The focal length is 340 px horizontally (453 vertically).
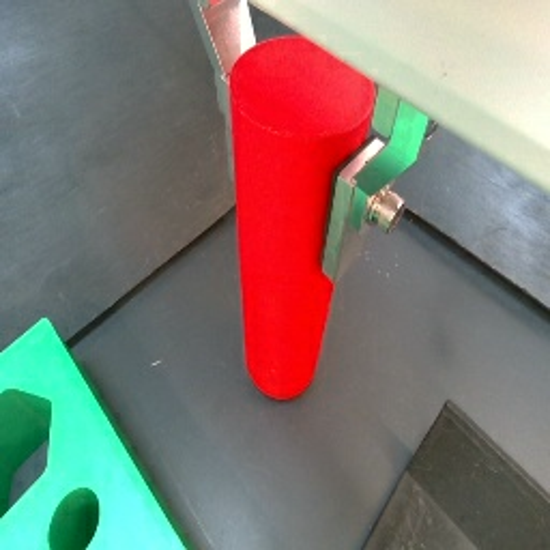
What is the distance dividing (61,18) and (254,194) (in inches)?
8.40

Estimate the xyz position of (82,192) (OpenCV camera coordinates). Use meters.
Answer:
(-0.137, -0.047, 0.246)

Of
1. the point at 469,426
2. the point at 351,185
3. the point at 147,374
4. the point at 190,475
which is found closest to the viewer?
the point at 351,185

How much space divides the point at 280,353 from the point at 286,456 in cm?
5.9

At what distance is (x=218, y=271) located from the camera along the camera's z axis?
282 millimetres

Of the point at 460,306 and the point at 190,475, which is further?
the point at 460,306

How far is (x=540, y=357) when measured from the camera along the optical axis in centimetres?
23.8

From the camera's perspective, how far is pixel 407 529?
183mm

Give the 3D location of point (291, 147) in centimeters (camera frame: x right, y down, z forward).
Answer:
(0.7, -3.2, 10.9)

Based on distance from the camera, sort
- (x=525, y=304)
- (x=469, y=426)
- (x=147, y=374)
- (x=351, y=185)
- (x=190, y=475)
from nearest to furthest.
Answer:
(x=351, y=185)
(x=469, y=426)
(x=190, y=475)
(x=147, y=374)
(x=525, y=304)

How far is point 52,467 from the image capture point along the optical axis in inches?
6.33

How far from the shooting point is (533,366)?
0.772ft

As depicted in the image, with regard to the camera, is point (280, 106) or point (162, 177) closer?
point (280, 106)

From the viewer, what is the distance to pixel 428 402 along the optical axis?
8.83 inches

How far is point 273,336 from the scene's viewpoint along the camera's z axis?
0.175 meters

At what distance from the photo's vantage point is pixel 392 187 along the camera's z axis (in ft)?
1.019

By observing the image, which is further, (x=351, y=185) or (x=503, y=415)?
(x=503, y=415)

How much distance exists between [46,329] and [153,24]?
19.4 centimetres

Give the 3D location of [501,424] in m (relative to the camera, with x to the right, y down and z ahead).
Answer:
(0.151, 0.072, 0.216)

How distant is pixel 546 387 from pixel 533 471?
0.050m

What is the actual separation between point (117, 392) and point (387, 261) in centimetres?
22.4

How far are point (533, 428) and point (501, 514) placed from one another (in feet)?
0.224

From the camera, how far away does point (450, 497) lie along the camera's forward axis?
0.185 m
